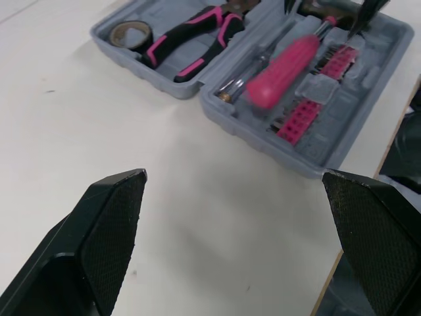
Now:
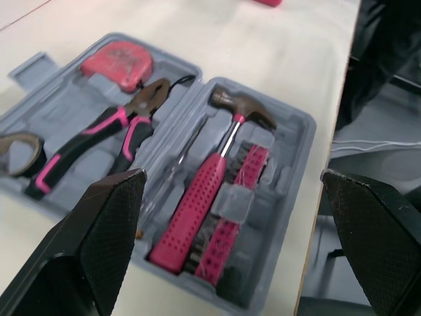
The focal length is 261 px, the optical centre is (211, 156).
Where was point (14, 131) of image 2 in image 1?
[130, 19]
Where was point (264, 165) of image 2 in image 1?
[352, 62]
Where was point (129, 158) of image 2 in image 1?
[223, 44]
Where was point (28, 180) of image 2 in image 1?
[141, 55]
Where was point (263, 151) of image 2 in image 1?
[352, 50]
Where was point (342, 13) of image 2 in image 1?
out of view
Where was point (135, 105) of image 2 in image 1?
[229, 6]
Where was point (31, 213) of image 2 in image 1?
[140, 80]
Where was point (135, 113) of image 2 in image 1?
[230, 12]
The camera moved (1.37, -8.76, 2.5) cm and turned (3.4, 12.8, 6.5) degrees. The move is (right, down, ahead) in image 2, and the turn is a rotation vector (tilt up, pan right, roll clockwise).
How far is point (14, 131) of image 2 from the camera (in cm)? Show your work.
In image 1: (130, 19)
Lens distortion: too large to triangulate
Depth by eye ~ 21.6 cm
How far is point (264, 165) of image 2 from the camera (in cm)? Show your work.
In image 1: (352, 62)
Lens distortion: small
Without the rotation = (352, 62) rotated by (-3.4, -12.8, -6.5) degrees = (273, 75)
Shift in y = 75 - 165 = -90 px
Pixels from centre = 75 - 156 = -81 px
Depth = (focal length * move down - pixels from centre * move ahead) / shift = (261 * (-8.76) - (-81) * 2.5) / (-90) = (-2286.36 - (-202.5)) / (-90) = -2083.86 / (-90) = 23.2 cm
